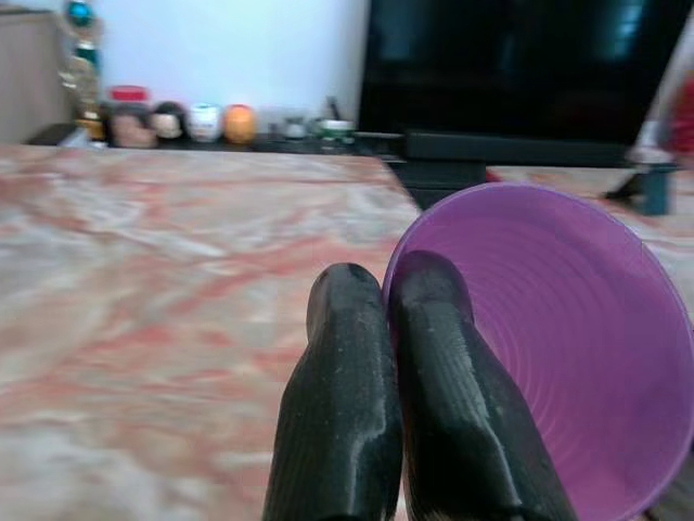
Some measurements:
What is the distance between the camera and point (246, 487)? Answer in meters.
0.261 meters
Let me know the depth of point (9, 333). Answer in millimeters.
355 millimeters
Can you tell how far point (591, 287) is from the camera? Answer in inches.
4.6 inches
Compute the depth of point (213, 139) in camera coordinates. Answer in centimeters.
135.4 centimeters
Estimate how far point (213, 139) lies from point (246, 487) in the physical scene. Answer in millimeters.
1259 millimeters
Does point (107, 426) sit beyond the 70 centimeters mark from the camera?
no
